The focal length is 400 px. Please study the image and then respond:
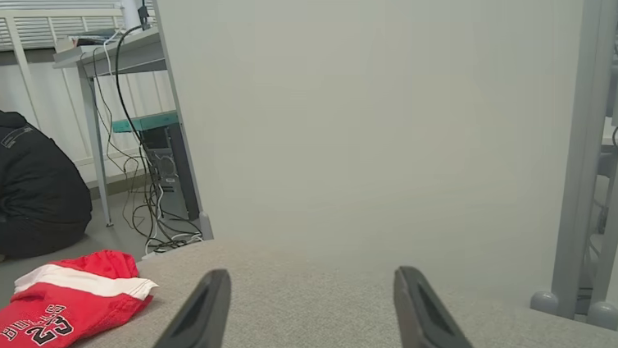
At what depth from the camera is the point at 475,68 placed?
607mm

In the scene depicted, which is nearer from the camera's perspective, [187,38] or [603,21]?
[603,21]

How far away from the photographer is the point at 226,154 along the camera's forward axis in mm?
1088

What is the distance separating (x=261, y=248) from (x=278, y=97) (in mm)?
419

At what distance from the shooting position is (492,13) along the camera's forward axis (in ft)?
1.90

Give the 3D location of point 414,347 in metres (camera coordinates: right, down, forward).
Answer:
(0.022, 0.035, 0.079)

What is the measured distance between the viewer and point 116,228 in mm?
2054

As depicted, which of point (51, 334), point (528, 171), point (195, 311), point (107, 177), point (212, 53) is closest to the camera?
point (195, 311)

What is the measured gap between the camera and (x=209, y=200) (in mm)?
1209

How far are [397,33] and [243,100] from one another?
0.43 m

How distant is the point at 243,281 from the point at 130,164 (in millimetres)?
2253

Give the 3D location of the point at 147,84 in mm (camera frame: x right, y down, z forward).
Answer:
(-953, -518, 2489)

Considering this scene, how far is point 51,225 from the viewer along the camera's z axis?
1778mm

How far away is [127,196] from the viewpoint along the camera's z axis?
98.20 inches

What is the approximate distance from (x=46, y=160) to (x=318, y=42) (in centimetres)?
153.6

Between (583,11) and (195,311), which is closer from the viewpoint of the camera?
(195,311)

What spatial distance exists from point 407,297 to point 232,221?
3.623 feet

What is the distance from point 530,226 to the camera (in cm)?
59.6

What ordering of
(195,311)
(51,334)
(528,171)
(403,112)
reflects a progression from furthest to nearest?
(403,112) → (528,171) → (51,334) → (195,311)

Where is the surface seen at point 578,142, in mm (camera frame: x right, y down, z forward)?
(351, -41, 538)

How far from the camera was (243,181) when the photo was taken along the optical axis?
3.519 ft

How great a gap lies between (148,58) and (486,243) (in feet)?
4.02
